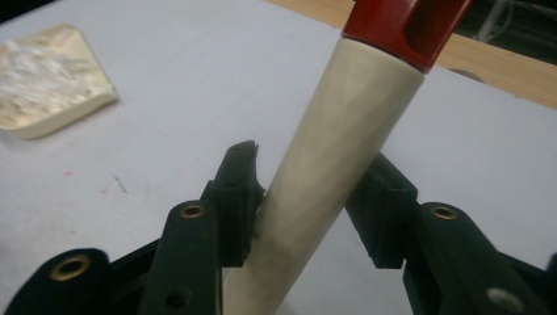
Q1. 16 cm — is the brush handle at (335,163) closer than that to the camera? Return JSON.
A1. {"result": true}

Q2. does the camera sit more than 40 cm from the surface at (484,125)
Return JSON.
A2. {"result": false}

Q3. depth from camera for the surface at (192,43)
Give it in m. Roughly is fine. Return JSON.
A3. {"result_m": 0.34}

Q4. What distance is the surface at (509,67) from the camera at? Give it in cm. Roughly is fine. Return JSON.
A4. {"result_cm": 30}

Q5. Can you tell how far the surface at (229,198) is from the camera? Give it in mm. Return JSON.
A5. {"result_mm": 75}

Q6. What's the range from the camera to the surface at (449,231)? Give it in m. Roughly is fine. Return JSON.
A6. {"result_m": 0.06}

